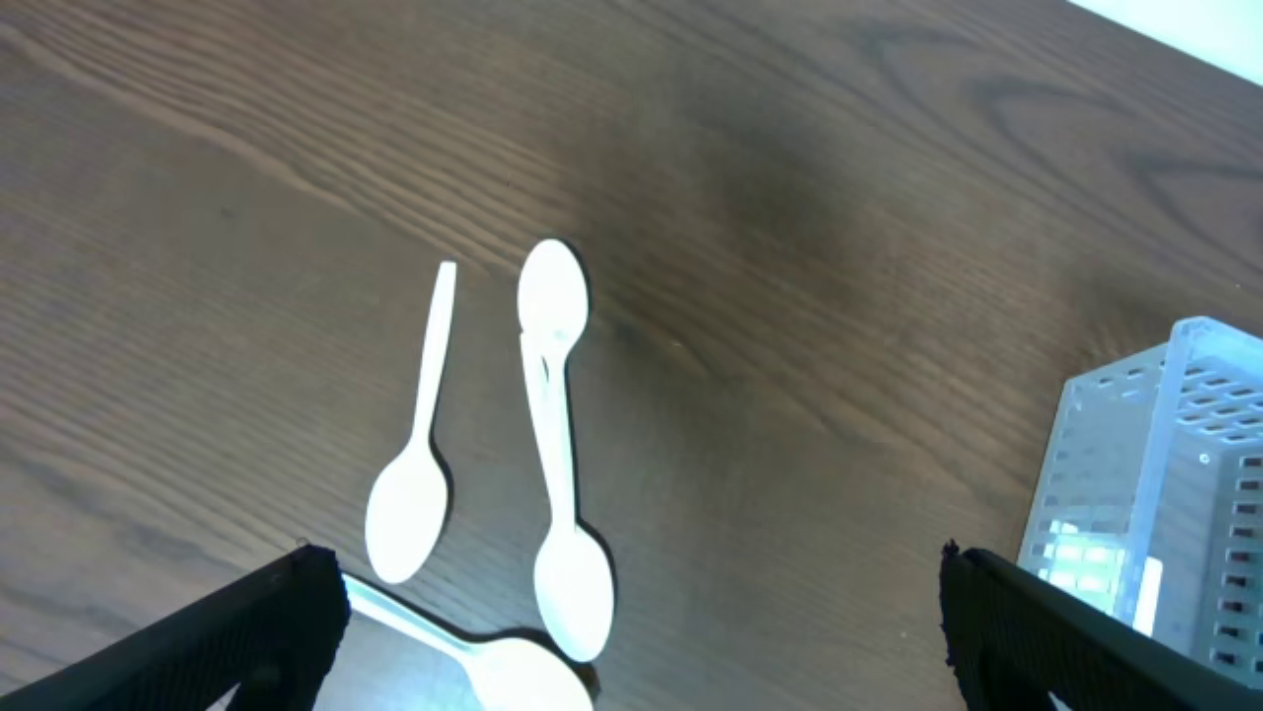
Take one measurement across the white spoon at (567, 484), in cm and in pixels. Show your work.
Actual size ~ 21.9 cm
Endpoints: (552, 241), (579, 661)
Size in the image = sqrt((579 - 552)**2 + (661 - 241)**2) = 421 px
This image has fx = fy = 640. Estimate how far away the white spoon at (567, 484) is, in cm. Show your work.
Depth = focal length * actual size / size in the image = 640 * 21.9 / 421 = 33.3 cm
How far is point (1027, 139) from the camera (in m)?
0.410
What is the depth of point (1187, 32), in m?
0.419
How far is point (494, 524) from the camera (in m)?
0.330
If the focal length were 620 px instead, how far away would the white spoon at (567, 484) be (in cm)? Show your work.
Depth = focal length * actual size / size in the image = 620 * 21.9 / 421 = 32.3 cm
